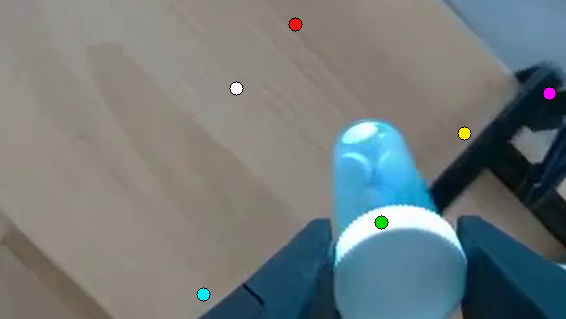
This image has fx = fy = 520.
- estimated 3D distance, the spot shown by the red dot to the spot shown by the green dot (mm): 150
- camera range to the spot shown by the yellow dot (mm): 224
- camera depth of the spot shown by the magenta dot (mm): 201
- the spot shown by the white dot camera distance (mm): 223
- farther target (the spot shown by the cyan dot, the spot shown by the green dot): spot shown by the cyan dot
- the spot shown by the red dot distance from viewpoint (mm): 224
